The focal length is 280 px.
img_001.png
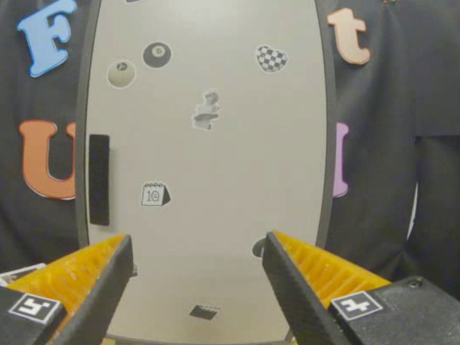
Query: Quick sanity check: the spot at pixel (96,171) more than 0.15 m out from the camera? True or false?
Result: True.
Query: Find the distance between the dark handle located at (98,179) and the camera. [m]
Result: By my estimate, the dark handle located at (98,179) is 0.354 m from the camera.
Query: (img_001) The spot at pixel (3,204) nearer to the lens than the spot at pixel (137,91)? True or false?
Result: False.
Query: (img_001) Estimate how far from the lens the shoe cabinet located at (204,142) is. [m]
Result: Relative to the camera, the shoe cabinet located at (204,142) sits at a depth of 0.380 m.
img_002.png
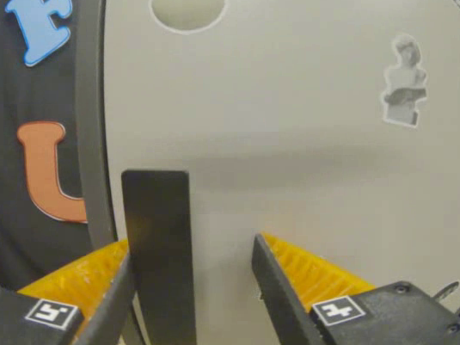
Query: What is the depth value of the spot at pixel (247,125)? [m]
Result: Looking through the camera, the spot at pixel (247,125) is about 0.147 m away.
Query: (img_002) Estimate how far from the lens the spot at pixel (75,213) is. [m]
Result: The image puts the spot at pixel (75,213) at a depth of 0.770 m.
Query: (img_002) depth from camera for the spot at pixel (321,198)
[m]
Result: The scene depth at the spot at pixel (321,198) is 0.157 m.
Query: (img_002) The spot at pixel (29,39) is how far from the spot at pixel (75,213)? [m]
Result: The estimated distance from the spot at pixel (29,39) to the spot at pixel (75,213) is 0.697 m.
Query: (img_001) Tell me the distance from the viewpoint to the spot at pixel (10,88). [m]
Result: The camera is separated from the spot at pixel (10,88) by 0.887 m.
